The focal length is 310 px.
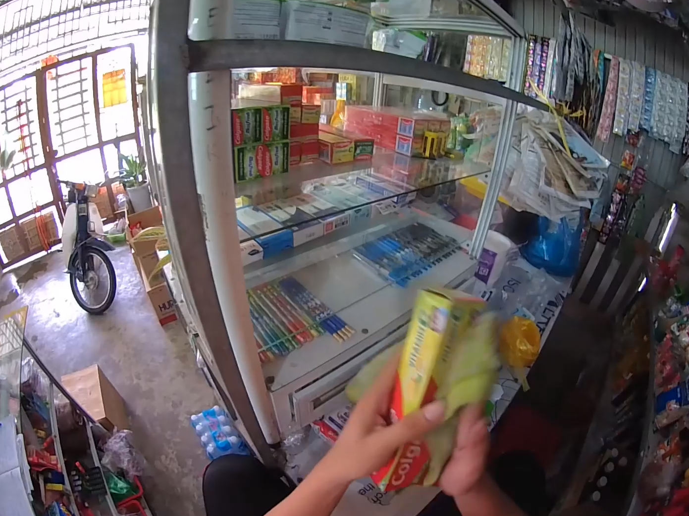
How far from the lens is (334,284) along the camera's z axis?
1.758 feet

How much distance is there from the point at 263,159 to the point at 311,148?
4.37 inches

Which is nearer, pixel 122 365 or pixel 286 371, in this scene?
pixel 286 371

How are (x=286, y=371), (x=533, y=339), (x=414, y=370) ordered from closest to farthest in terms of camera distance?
(x=414, y=370) → (x=286, y=371) → (x=533, y=339)

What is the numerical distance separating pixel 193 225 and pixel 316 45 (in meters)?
0.15

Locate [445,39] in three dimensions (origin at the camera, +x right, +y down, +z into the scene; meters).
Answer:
(0.849, -1.823, 1.972)

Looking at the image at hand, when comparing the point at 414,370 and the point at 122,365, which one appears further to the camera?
the point at 122,365

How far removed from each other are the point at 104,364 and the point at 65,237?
3.609ft

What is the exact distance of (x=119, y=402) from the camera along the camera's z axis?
1.13 metres

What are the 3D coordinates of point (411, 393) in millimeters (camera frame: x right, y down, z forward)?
(55, 113, 234)

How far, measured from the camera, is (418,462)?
0.25 m

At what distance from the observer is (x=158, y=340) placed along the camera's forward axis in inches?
64.77

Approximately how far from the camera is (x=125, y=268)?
7.134ft

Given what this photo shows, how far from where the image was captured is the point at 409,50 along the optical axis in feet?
1.62

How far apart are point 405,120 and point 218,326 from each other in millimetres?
514

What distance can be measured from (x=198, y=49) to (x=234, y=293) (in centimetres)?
19.5

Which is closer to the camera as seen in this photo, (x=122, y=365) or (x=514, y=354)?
(x=514, y=354)

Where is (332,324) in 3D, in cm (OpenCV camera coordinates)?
(-1.9, 10.2, 45.9)

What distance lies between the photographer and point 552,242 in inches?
35.48

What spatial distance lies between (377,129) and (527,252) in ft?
2.38

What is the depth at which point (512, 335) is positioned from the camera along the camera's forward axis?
1.957 feet

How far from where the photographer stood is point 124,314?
173.9 cm

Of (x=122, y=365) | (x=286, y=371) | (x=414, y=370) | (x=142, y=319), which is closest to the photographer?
(x=414, y=370)
